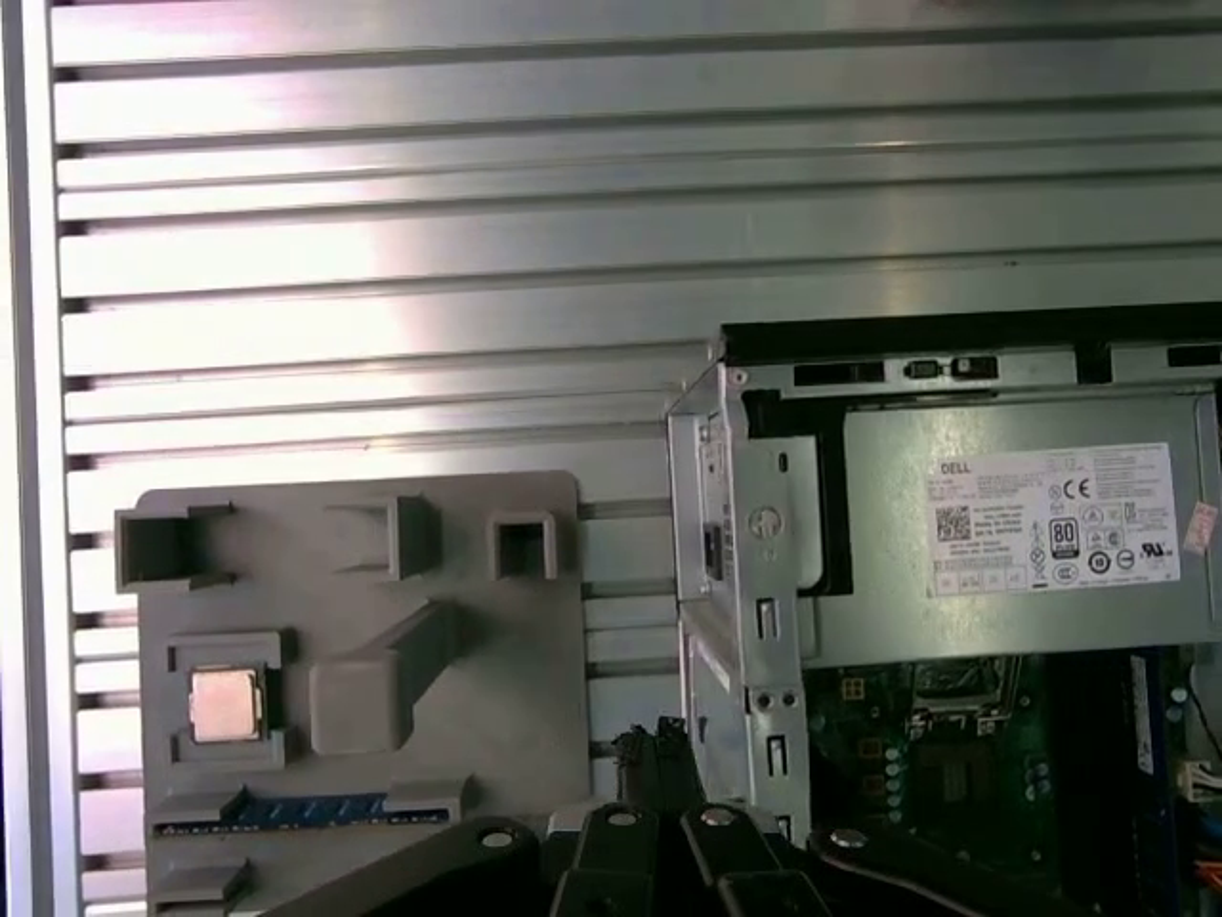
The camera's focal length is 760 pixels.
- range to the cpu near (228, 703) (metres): 0.357
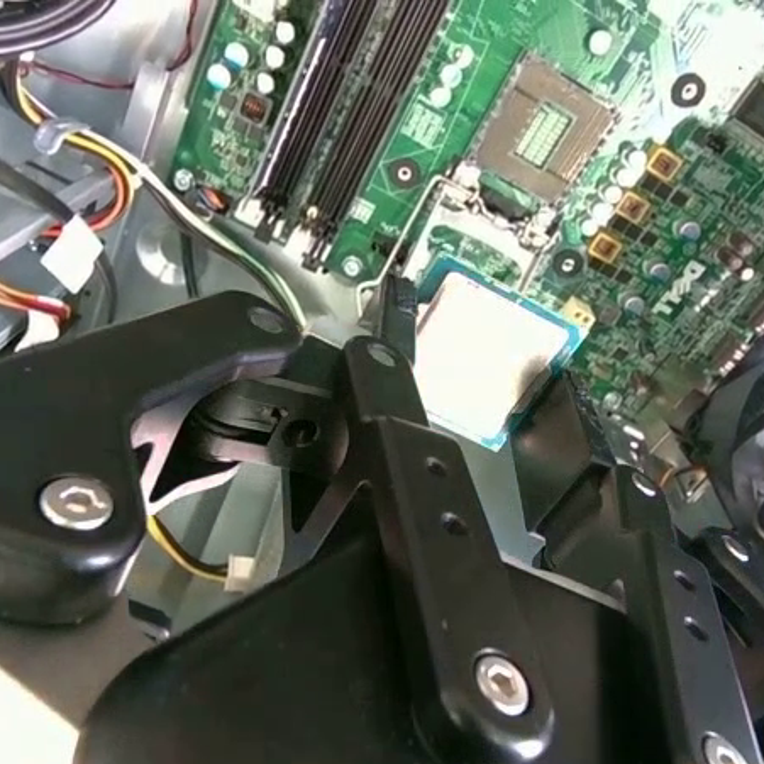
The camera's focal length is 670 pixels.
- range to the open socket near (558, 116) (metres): 0.241
